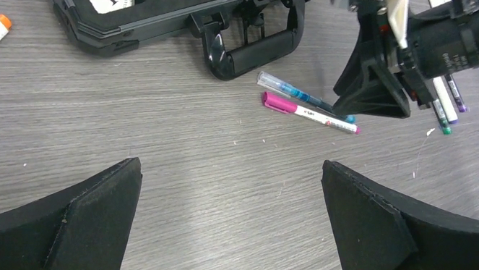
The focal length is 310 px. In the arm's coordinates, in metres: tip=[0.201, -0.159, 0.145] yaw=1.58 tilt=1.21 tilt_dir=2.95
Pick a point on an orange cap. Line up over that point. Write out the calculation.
Orange cap: pixel (1, 17)
Going straight down, the gripper lands at: (155, 192)
Gap right in the image ≈ -0.128 m
Gap up in the image ≈ 0.119 m
Image right, in the arm's axes = (cos(yaw), sin(yaw)) = (cos(1.58), sin(1.58)) = (-0.009, 1.000)
Image up, in the arm's axes = (-sin(yaw), cos(yaw)) = (-1.000, -0.009)
Move = gap right * image right + gap up * image up = -0.128 * (-0.009, 1.000) + 0.119 * (-1.000, -0.009) = (-0.118, -0.129) m
New position = tip + move = (0.201, -0.159) + (-0.118, -0.129) = (0.083, -0.288) m
Length of the move = sqrt((-0.118)^2 + (-0.129)^2) = 0.175 m
Lined up before the move (within 0.02 m)? 0.175 >= 0.02, so no
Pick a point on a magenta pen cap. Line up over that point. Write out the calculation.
Magenta pen cap: pixel (275, 102)
Going straight down, the gripper lands at: (155, 192)
Gap right in the image ≈ 0.117 m
Gap up in the image ≈ 0.100 m
Image right, in the arm's axes = (cos(yaw), sin(yaw)) = (cos(1.58), sin(1.58)) = (-0.009, 1.000)
Image up, in the arm's axes = (-sin(yaw), cos(yaw)) = (-1.000, -0.009)
Move = gap right * image right + gap up * image up = 0.117 * (-0.009, 1.000) + 0.100 * (-1.000, -0.009) = (-0.101, 0.116) m
New position = tip + move = (0.201, -0.159) + (-0.101, 0.116) = (0.100, -0.043) m
Length of the move = sqrt((-0.101)^2 + 0.116^2) = 0.154 m
Lined up before the move (within 0.02 m)? 0.154 >= 0.02, so no
